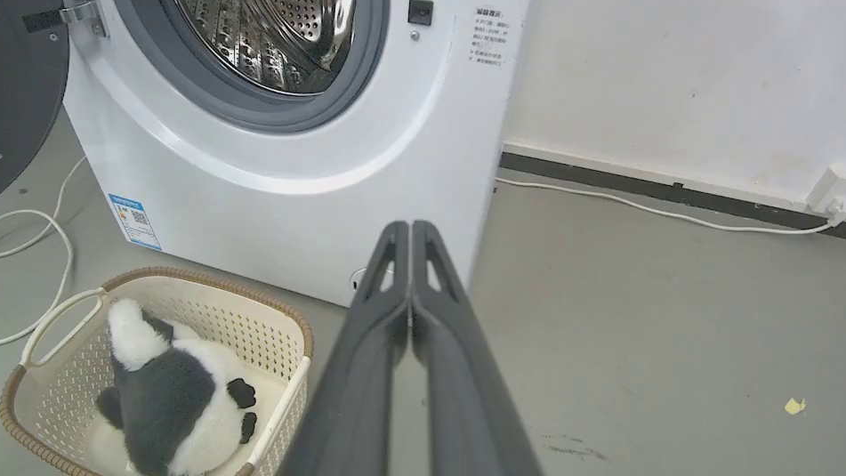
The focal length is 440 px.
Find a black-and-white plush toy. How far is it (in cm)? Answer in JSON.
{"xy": [178, 400], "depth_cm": 46.8}
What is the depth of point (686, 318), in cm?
74.8
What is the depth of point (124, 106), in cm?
57.1
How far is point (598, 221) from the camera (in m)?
0.94
